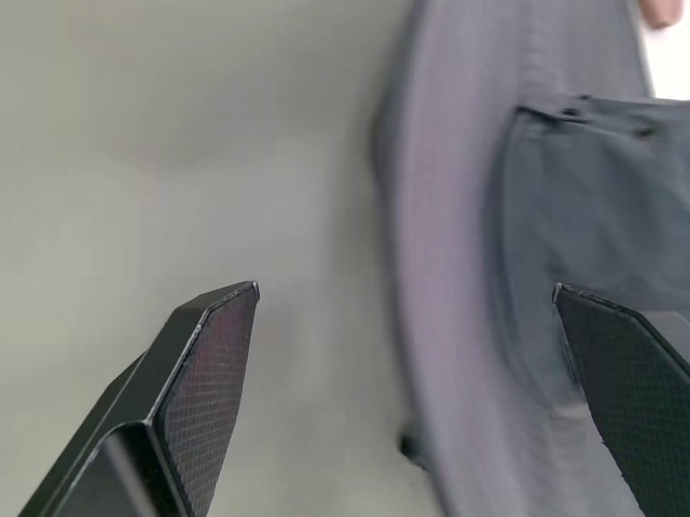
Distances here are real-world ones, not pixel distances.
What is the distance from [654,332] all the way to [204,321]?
0.075m

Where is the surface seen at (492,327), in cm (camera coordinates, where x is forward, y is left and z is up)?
(17.2, -6.2, -2.8)

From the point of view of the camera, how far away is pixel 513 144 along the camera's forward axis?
19.0cm

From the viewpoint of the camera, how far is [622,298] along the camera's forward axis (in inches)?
3.12

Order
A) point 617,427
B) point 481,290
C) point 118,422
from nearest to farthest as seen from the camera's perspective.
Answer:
point 118,422 → point 617,427 → point 481,290

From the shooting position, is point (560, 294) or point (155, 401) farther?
point (560, 294)

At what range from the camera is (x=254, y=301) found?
10.2cm

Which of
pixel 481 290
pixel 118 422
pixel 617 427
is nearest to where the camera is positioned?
pixel 118 422

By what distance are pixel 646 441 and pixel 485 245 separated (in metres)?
0.117

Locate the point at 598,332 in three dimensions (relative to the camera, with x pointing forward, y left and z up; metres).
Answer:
(0.084, -0.052, -0.015)

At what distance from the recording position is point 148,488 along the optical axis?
60 mm

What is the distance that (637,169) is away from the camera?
0.173 metres

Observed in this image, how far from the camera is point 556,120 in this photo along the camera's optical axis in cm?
19.1

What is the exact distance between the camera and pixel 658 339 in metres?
0.068

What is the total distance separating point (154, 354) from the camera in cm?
6.7

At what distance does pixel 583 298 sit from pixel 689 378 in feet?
0.097

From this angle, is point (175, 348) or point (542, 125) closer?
point (175, 348)

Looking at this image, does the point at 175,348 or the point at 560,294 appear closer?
the point at 175,348

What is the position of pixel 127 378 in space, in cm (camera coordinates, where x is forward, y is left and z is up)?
(6.3, 3.2, -1.8)

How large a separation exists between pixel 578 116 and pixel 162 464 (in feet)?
0.685

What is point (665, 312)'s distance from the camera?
7.3cm
